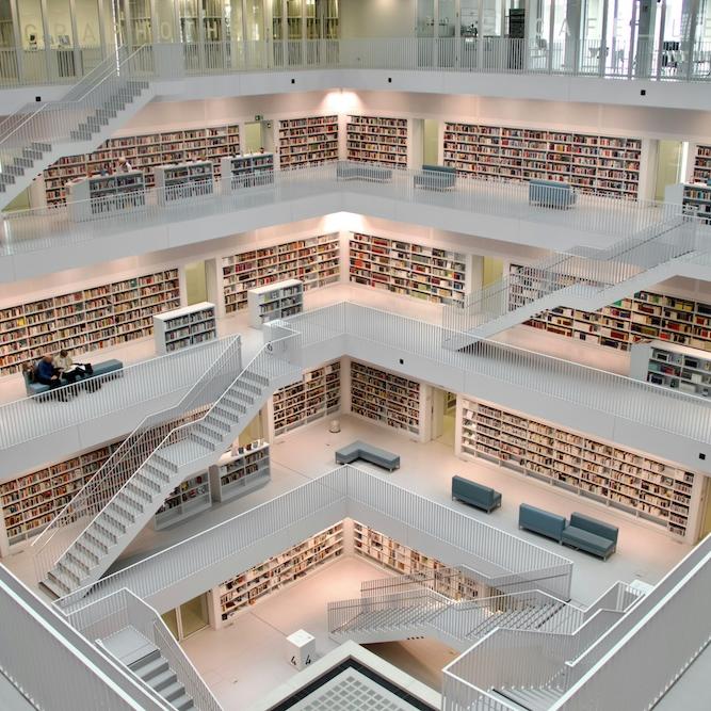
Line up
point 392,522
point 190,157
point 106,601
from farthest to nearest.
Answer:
point 190,157 > point 392,522 > point 106,601

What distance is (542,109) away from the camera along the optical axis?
19219mm

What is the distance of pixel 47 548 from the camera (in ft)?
51.5

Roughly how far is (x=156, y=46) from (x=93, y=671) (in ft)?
52.1

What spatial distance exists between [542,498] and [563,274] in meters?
5.02

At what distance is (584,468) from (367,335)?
5425mm

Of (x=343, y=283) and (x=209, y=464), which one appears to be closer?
(x=209, y=464)

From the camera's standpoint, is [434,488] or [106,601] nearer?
[106,601]

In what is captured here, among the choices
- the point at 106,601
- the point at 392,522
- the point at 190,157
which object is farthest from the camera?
the point at 190,157

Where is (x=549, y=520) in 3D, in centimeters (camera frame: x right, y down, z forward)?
(371, 316, 1661)

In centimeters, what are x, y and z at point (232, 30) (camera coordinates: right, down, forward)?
(-288, -763, 2036)

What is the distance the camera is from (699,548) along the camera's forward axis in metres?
6.06

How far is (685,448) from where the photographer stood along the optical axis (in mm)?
14648

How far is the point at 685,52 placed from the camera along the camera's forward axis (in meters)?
16.6

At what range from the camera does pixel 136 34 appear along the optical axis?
18.6 m

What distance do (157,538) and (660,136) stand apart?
500 inches

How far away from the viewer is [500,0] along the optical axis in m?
19.6

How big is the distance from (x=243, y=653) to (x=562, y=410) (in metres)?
7.62

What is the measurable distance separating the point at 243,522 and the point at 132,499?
210 cm

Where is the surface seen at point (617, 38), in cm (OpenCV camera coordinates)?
(533, -643, 1762)

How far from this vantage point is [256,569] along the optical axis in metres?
17.7

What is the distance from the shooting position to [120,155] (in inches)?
754

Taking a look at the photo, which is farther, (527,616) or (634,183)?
(634,183)
